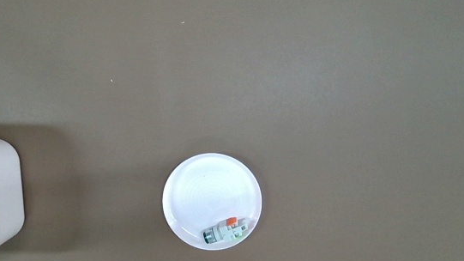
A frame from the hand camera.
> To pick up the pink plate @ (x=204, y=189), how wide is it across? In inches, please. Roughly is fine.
7 inches
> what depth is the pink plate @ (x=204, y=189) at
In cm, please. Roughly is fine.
63 centimeters
